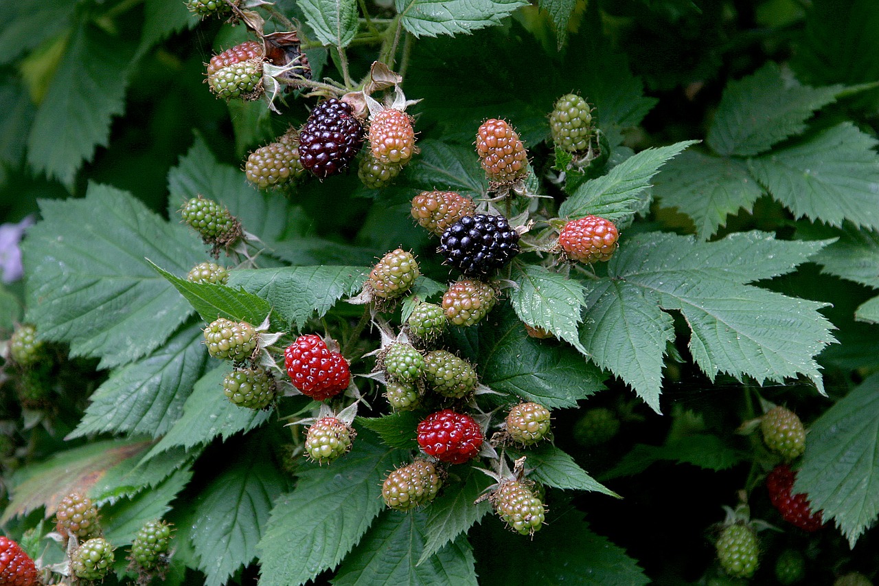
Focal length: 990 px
How far away does the unripe green blackberry at (411, 486) sit from the point where this was shot?
[A] 0.238m [B] 0.117m
Answer: A
How much jaw opening does the unripe green blackberry at (411, 486) require?
Answer: 0.010m
would the ripe black blackberry at (329, 138) be more than 0.03m across
[A] No [B] Yes
Answer: A
the red berry at (450, 436) how wide
Answer: 0.016m
